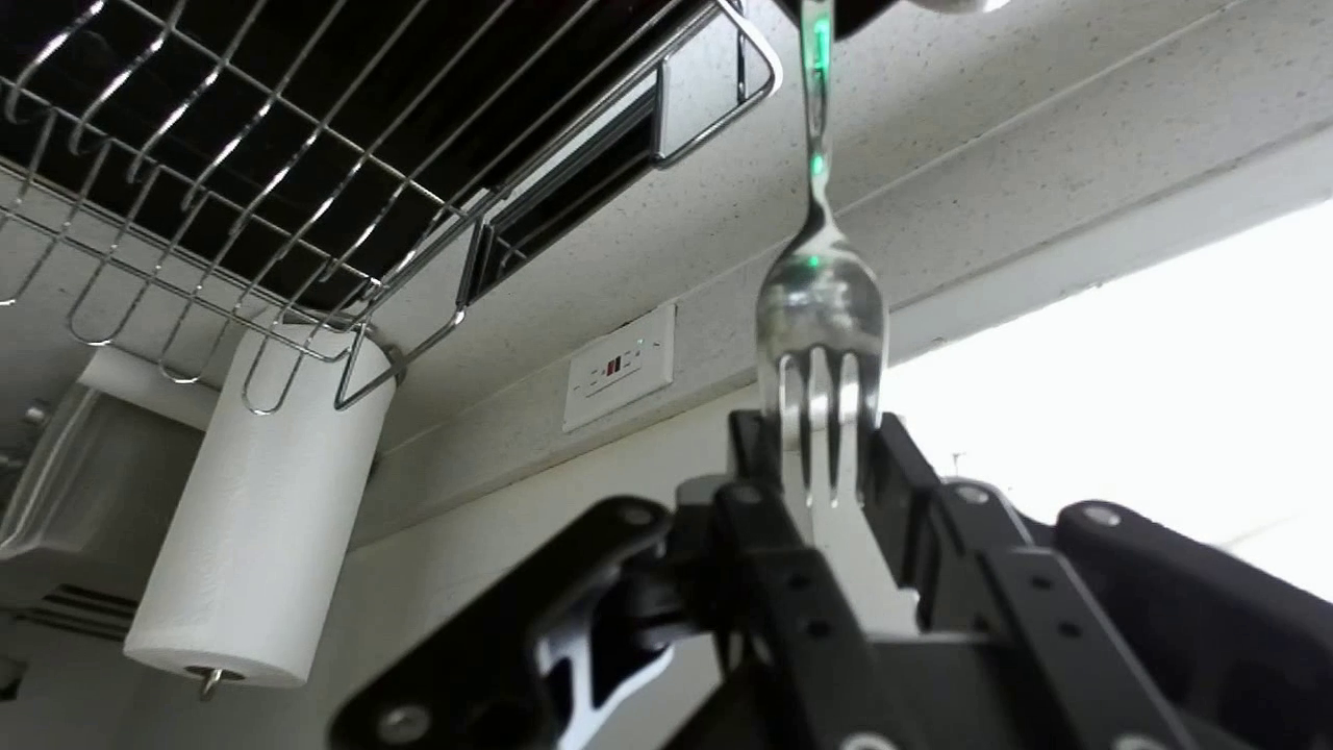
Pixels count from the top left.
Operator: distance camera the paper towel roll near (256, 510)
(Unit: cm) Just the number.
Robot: 57.4
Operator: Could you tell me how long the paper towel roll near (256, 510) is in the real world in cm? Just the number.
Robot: 26.6
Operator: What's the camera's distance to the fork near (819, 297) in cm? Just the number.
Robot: 15.2
